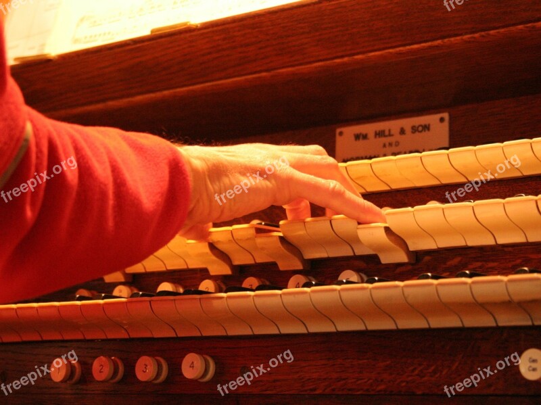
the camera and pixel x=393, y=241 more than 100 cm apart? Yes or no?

no

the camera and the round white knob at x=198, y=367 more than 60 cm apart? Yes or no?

yes

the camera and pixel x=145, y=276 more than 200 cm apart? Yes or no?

no

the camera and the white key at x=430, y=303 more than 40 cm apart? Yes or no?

yes

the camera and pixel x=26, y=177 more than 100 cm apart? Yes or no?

no

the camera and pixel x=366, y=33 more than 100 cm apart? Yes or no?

no

